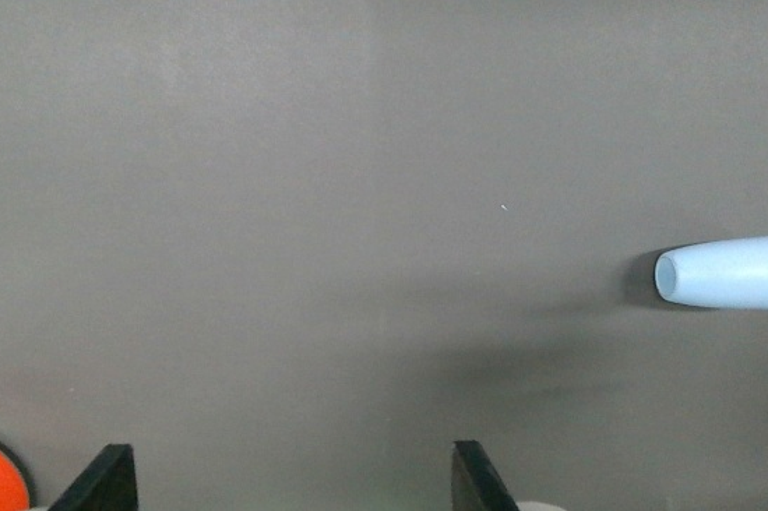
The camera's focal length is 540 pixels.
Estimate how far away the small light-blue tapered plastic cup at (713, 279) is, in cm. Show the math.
True size ≈ 6.5 cm
Edges: (713, 243), (713, 306)
Size in the image = 306 − 243 = 63 px
Depth = focal length × true size ÷ size in the image = 540 × 6.5 ÷ 63 = 55.7 cm
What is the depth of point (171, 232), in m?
0.605
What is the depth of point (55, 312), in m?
0.629
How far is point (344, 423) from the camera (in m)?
0.656
